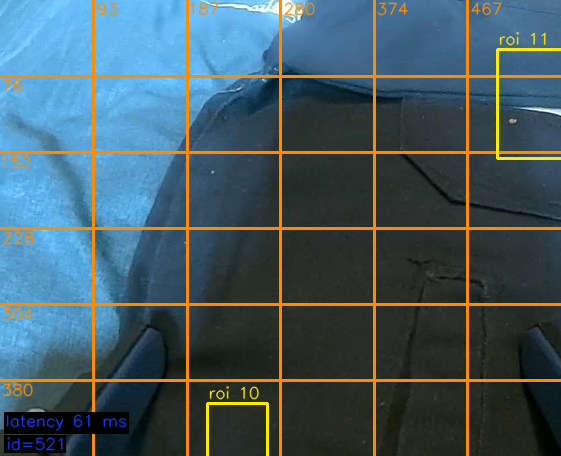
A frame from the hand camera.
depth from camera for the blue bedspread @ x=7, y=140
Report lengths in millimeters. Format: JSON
{"value_mm": 175}
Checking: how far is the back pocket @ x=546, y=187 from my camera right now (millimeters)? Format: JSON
{"value_mm": 116}
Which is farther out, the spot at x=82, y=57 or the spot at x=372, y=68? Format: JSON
{"value": "spot at x=82, y=57"}
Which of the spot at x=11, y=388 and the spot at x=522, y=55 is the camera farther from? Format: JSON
{"value": "spot at x=522, y=55"}
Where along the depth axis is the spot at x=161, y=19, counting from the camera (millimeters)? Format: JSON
{"value_mm": 230}
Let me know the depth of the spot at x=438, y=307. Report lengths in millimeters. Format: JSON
{"value_mm": 99}
